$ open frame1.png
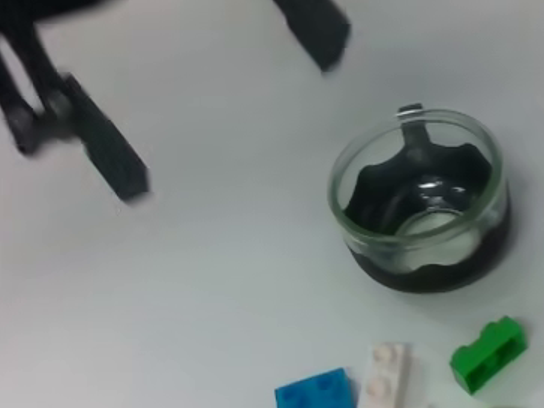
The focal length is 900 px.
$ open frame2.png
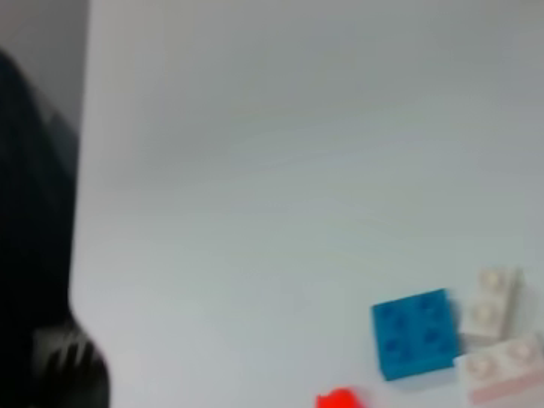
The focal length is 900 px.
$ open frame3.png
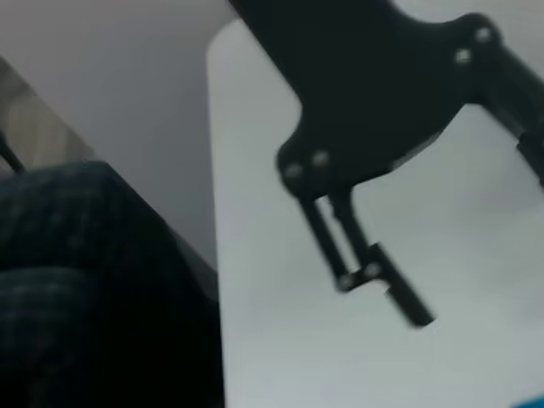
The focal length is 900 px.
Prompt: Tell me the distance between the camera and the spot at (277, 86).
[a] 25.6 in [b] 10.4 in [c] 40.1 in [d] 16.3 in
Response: a

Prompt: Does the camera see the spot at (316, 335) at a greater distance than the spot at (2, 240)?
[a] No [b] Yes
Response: a

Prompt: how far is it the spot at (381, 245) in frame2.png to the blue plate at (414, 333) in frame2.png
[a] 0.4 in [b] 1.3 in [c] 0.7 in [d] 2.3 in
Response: d

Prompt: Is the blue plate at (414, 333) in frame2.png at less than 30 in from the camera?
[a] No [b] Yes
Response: b

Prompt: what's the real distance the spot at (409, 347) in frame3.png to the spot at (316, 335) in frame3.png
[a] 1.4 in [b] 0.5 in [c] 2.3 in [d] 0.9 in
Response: c

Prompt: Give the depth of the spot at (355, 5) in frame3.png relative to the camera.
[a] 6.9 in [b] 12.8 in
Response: b

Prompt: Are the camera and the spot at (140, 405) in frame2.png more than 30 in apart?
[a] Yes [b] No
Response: b

